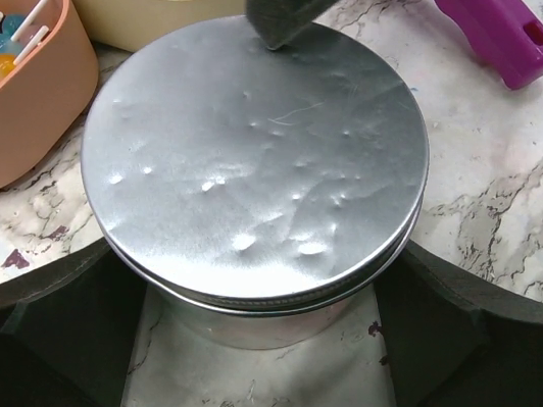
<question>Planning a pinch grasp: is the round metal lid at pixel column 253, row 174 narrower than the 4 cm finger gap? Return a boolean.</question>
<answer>false</answer>
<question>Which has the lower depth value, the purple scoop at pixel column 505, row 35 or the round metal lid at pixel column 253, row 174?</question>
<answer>the round metal lid</answer>
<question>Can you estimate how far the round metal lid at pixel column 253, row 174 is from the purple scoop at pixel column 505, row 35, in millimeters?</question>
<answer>168 mm</answer>
